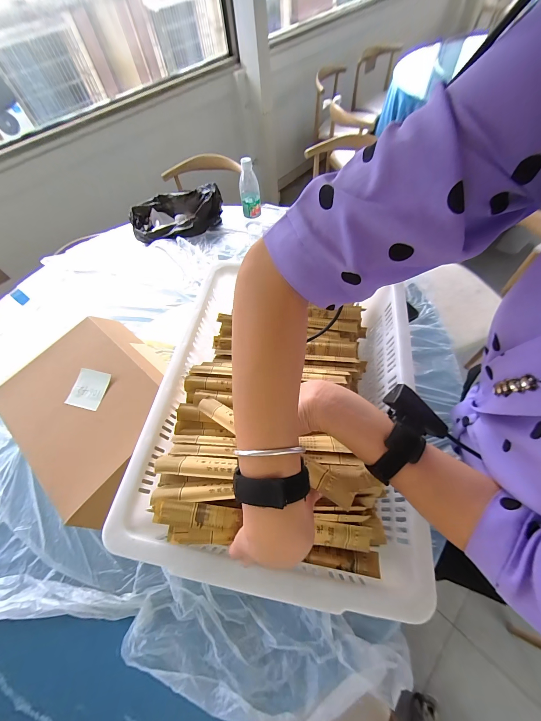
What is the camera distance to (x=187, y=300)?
794 millimetres

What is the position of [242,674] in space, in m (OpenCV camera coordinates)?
(-0.041, 0.469, 0.406)

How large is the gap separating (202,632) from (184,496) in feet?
0.982

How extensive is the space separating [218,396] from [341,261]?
1.018 feet

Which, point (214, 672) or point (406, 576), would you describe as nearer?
point (406, 576)

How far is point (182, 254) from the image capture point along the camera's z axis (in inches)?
34.79

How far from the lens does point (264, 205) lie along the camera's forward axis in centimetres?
102.8

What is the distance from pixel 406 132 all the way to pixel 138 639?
0.699m

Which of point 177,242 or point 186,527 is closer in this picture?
point 186,527

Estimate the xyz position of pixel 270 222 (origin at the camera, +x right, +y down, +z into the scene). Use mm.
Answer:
(-1, -512, 1005)

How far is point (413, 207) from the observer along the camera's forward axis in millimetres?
171

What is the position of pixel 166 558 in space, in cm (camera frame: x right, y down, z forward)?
(-12.6, 24.0, 32.9)

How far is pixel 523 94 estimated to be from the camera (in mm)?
137

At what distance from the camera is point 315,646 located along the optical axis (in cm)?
41.8

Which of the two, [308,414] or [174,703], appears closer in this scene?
[308,414]

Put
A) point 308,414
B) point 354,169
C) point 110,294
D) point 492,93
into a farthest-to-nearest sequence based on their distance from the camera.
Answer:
point 110,294, point 308,414, point 354,169, point 492,93

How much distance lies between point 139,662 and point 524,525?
0.554 m

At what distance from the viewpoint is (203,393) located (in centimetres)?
44.9

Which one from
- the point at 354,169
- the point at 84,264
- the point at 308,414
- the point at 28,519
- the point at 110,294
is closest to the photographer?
the point at 354,169

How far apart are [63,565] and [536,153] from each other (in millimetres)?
791

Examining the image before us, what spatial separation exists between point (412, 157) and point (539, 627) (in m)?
0.380

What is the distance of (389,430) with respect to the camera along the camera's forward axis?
292 mm

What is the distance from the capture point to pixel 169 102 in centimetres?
158.5
